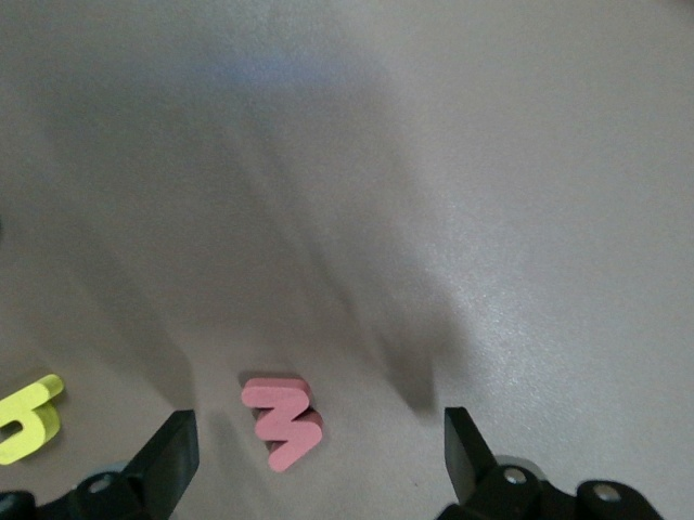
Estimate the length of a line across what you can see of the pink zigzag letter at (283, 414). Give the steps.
Real span ≈ 3.2 cm
Opposite edges: (269, 379), (301, 457)
Apparent span = √((301 − 269)² + (457 − 379)²) = 84 px
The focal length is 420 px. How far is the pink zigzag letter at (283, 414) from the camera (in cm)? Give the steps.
Distance = focal length × real span ÷ apparent span = 420 × 3.2 ÷ 84 = 16.0 cm
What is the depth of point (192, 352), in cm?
16.1
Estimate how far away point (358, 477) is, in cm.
16.6
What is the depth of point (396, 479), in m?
0.166
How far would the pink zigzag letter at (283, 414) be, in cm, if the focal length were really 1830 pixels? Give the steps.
Distance = focal length × real span ÷ apparent span = 1830 × 3.2 ÷ 84 = 69.7 cm
